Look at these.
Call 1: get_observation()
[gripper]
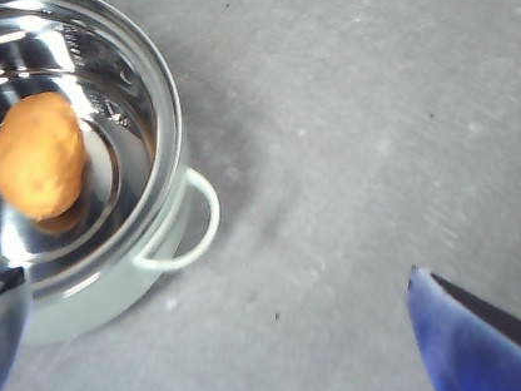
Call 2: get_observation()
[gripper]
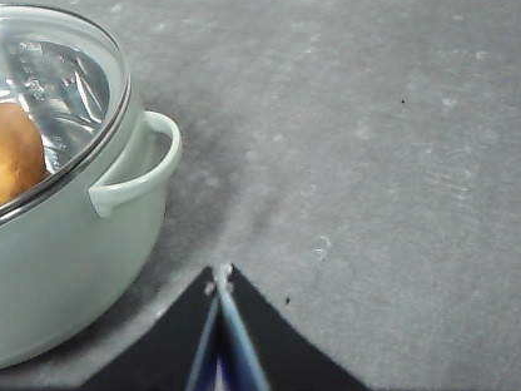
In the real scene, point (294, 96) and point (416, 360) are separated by 274 mm, point to point.
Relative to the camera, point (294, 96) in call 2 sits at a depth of 541 mm.
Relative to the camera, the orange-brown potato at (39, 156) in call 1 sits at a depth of 378 mm.
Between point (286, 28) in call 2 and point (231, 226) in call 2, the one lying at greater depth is point (286, 28) in call 2.
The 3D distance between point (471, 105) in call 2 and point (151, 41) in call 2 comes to 343 mm.
